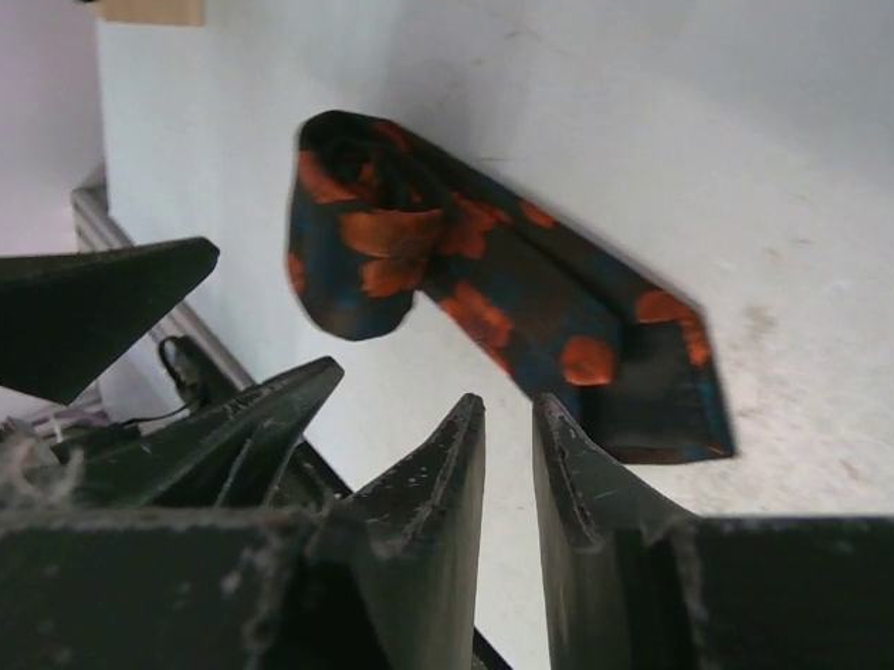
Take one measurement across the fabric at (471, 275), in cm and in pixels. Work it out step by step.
True size ≈ 17.5 cm
Opposite edges: (292, 197), (719, 384)
Size in the image = √((719 - 292)² + (384 - 197)²) = 466 px
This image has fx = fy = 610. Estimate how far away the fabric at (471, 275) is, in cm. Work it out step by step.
Depth = focal length × true size / size in the image = 610 × 17.5 / 466 = 22.9 cm
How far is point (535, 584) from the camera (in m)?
0.320
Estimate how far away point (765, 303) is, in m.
0.199
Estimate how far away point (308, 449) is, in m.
0.439
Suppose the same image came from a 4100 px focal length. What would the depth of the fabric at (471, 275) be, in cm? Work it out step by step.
Depth = focal length × true size / size in the image = 4100 × 17.5 / 466 = 154.0 cm
